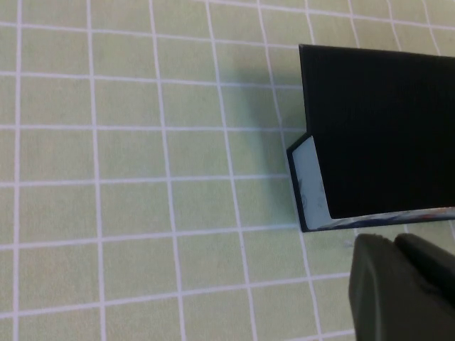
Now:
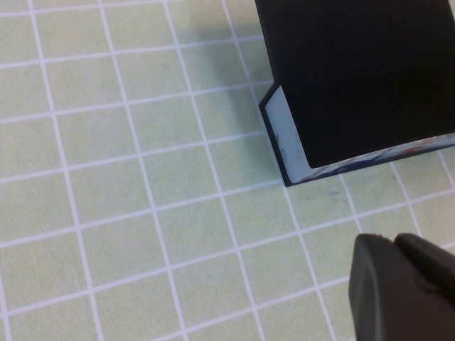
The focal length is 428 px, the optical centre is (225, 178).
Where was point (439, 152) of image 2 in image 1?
[449, 222]
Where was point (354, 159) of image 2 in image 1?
[372, 216]
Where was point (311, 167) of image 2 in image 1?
[332, 217]
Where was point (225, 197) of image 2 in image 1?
[243, 232]
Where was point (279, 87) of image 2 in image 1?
[311, 137]
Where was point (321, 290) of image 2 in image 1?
[324, 339]
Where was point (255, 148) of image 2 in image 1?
[278, 190]
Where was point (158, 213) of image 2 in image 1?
[177, 238]
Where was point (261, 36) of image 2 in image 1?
[298, 87]
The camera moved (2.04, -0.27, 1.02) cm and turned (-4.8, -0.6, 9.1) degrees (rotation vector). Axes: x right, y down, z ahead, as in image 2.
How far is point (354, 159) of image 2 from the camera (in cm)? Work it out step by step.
In image 1: (372, 216)
Lens distortion: small
With the camera's turn undone = (372, 216) rotated by (4.8, 0.6, -9.1) degrees = (378, 156)
Disparity in x = 378 - 354 = 24 px
Pixels from centre = 378 - 225 = 153 px
Depth = (focal length * move right - pixels from centre * move ahead) / disparity = (428 * 2.04 - 153 * 1.02) / 24 = (873.12 - 156.06) / 24 = 717.06 / 24 = 29.9 cm
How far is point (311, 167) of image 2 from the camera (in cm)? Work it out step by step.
In image 1: (332, 217)
Lens distortion: small
With the camera's turn undone = (332, 217) rotated by (4.8, 0.6, -9.1) degrees = (338, 163)
Disparity in x = 338 - 311 = 27 px
Pixels from centre = 338 - 225 = 113 px
Depth = (focal length * move right - pixels from centre * move ahead) / disparity = (428 * 2.04 - 113 * 1.02) / 27 = (873.12 - 115.26) / 27 = 757.86 / 27 = 28.1 cm
